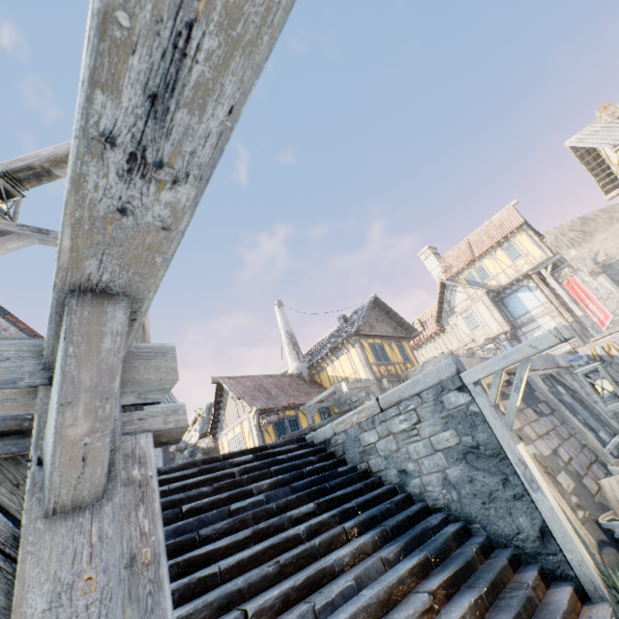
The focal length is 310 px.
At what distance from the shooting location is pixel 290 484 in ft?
18.0

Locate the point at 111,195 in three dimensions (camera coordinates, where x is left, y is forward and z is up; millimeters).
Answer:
(440, 688, 253)

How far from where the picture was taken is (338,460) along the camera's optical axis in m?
6.37

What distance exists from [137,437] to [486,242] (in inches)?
1107

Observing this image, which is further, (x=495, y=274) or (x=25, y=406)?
(x=495, y=274)

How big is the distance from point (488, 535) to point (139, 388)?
530 cm

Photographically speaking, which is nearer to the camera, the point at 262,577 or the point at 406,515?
the point at 262,577

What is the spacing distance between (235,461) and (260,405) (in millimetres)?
8774

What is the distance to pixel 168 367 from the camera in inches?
57.4

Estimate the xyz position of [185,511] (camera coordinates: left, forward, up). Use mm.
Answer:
(1752, 4363, -2843)

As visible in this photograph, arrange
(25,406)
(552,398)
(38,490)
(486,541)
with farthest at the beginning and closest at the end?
(552,398) → (486,541) → (25,406) → (38,490)

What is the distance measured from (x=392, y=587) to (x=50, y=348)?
4.13 m

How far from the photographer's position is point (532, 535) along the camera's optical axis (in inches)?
158

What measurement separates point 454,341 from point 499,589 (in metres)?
23.9

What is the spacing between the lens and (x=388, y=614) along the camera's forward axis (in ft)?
10.3

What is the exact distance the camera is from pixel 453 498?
4.80 meters

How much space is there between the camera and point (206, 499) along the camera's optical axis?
4594 millimetres

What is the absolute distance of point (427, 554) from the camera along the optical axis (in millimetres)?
3906

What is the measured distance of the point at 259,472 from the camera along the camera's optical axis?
554 centimetres

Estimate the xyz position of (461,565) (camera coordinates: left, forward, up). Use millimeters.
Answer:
(-1871, 3801, -3142)

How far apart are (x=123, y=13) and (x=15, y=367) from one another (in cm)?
122

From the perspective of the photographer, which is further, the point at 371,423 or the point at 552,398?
the point at 552,398

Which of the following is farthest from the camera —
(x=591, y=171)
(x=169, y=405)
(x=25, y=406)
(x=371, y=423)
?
(x=591, y=171)
